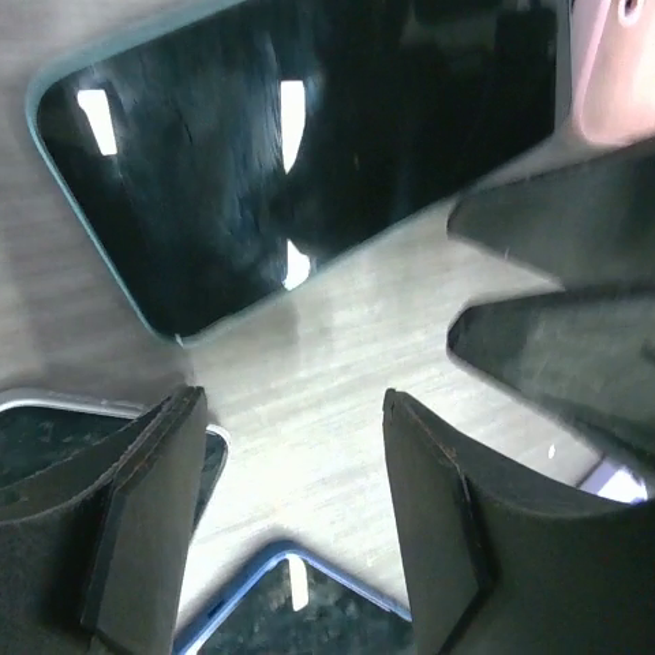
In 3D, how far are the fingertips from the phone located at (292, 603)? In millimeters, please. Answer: around 112 millimetres
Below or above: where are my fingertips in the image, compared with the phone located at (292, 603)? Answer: above
